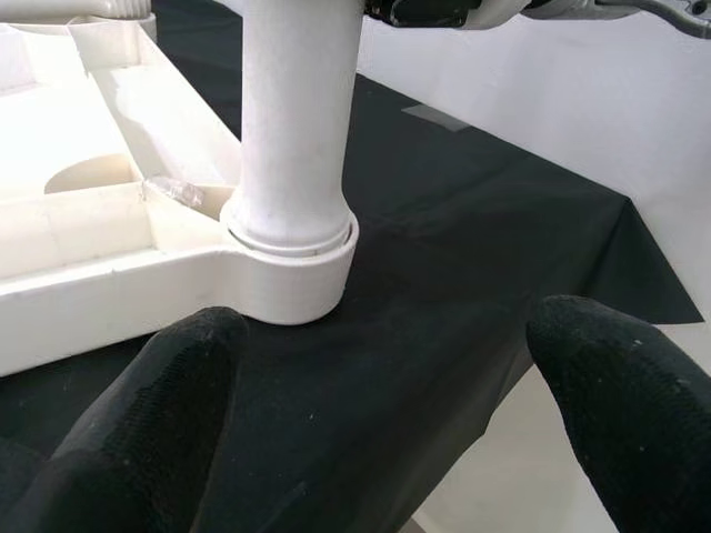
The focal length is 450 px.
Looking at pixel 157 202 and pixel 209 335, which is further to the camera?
pixel 157 202

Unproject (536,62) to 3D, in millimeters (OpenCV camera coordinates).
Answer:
(138, -161, 365)

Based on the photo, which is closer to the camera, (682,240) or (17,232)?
(17,232)

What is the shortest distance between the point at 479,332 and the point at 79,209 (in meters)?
0.18

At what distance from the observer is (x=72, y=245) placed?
0.585ft

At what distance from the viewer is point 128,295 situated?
154 millimetres

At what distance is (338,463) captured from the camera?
15.9cm

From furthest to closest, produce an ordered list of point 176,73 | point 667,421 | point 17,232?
point 176,73 → point 17,232 → point 667,421

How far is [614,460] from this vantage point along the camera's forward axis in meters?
0.07

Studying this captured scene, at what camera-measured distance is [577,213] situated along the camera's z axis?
1.086 feet

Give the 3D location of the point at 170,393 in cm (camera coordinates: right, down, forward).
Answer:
(-2.9, 1.9, 6.8)

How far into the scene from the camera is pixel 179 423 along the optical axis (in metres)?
0.07

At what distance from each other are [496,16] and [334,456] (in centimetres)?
16.0

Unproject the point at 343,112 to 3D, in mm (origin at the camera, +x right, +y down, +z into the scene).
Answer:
(-6, -51, 154)

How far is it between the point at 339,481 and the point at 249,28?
14.9cm

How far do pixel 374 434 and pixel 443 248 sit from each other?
0.13m

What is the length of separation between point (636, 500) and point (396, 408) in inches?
4.62

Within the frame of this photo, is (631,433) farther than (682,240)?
No

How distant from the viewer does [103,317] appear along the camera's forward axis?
0.15 meters

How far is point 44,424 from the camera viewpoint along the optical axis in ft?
0.48

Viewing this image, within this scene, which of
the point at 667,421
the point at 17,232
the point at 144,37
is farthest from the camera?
the point at 144,37

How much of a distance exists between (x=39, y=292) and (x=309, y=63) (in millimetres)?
107

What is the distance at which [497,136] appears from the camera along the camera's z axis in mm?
409
